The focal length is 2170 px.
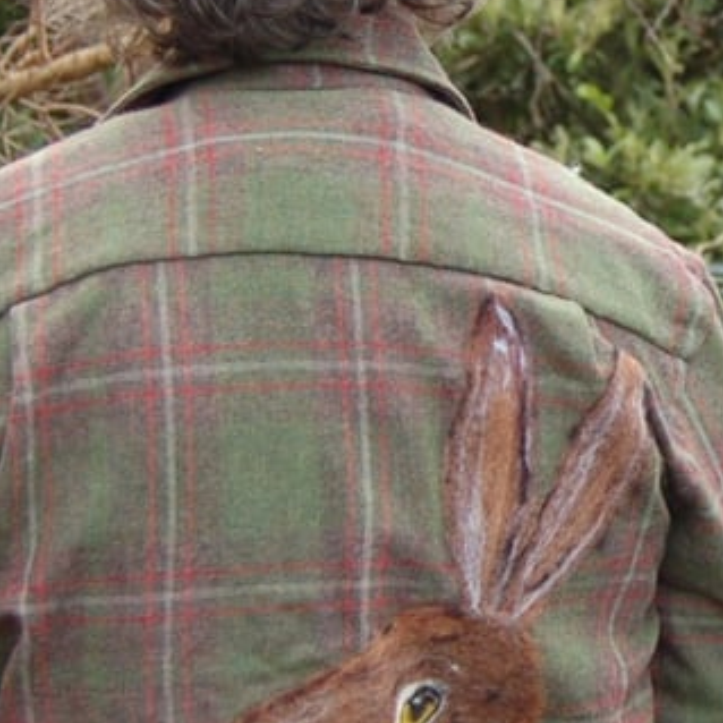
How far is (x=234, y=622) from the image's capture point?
1.62 meters

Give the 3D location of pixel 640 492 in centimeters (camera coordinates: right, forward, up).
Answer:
(22, 175, -11)

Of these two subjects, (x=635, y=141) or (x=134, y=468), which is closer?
(x=134, y=468)

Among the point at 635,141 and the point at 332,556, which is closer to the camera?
the point at 332,556

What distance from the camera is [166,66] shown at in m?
1.74

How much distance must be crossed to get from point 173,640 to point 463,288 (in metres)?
0.35

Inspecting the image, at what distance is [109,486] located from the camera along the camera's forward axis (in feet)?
5.28

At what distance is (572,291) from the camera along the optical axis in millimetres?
1721

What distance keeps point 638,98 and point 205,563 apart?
15.8 feet

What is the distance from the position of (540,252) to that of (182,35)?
1.08ft

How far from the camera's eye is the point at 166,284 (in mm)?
1634

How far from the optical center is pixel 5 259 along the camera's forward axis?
64.8 inches

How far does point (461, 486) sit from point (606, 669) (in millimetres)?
221

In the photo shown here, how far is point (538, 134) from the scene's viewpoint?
638 cm

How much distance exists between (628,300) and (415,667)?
0.34 metres

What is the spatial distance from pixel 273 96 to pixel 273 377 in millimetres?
228

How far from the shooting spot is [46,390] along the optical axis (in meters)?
1.61

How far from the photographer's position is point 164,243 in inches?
64.3

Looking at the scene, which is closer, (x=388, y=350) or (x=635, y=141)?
(x=388, y=350)

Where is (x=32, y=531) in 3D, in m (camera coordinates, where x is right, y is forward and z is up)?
(-0.25, 1.61, -0.13)

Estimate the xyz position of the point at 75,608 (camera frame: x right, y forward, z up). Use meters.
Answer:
(-0.21, 1.62, -0.19)
